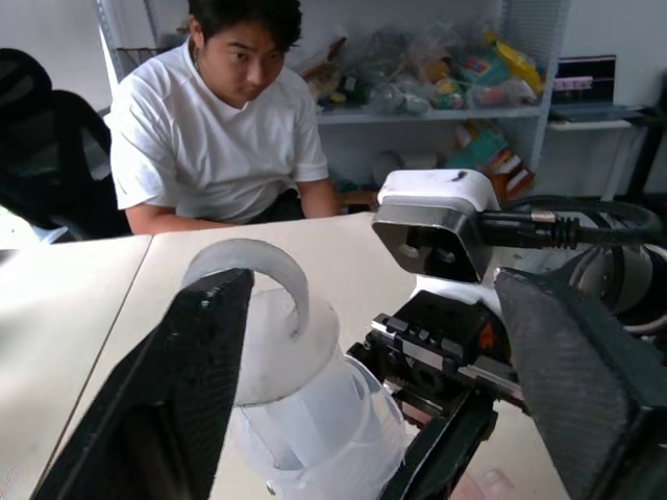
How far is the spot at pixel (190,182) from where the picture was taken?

88.6 centimeters

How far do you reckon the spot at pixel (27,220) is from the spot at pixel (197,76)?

48.7 centimeters

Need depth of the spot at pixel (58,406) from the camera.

33.3 centimeters

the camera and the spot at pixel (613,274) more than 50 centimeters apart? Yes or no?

no

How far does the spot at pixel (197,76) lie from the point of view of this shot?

81.1 centimeters

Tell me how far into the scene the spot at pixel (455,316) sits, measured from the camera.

17.1 centimeters

